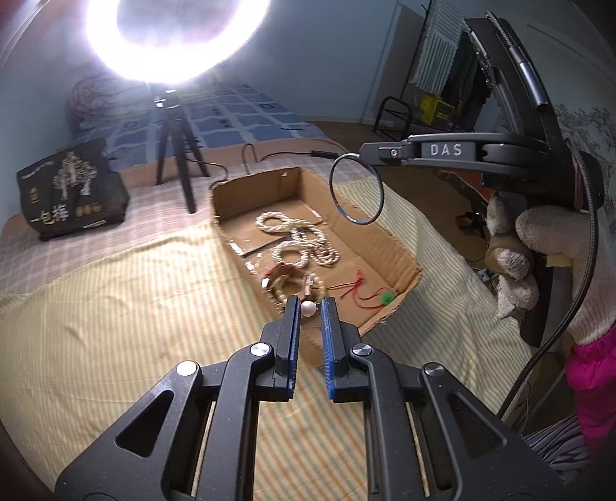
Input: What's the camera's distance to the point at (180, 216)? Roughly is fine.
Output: I'd estimate 35cm.
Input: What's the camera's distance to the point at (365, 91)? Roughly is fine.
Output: I'd estimate 179cm.
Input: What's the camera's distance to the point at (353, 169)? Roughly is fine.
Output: I'd estimate 54cm.
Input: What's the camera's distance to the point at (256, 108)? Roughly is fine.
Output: I'd estimate 87cm.
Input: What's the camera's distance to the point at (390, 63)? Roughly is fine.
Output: I'd estimate 162cm.
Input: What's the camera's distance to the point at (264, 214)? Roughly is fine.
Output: I'd estimate 36cm.
